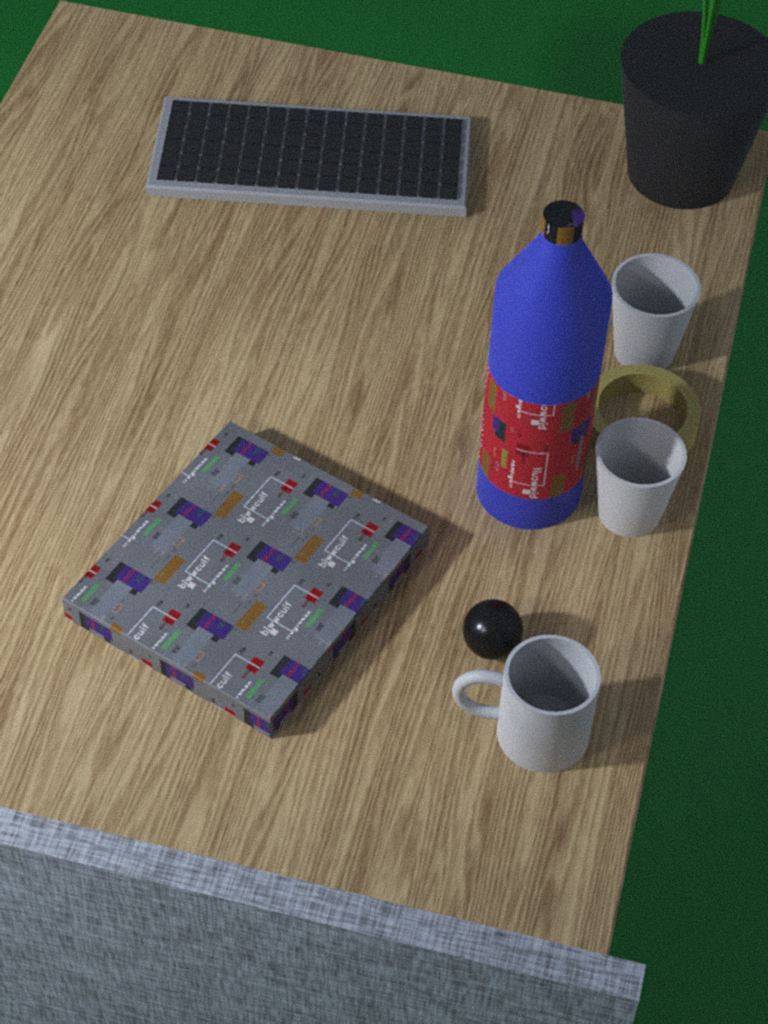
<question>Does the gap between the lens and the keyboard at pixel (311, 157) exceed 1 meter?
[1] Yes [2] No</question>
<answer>[1]</answer>
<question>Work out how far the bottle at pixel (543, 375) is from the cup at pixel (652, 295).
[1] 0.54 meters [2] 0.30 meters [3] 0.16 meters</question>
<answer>[2]</answer>
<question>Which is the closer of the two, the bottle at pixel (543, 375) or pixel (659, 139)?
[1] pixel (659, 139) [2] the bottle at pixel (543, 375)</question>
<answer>[2]</answer>
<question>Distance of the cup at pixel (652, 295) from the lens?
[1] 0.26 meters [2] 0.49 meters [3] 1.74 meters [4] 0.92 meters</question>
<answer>[3]</answer>
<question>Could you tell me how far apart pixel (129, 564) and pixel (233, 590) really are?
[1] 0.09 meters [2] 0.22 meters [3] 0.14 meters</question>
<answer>[1]</answer>
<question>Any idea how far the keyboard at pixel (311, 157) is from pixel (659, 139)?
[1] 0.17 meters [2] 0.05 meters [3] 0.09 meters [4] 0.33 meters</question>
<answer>[4]</answer>
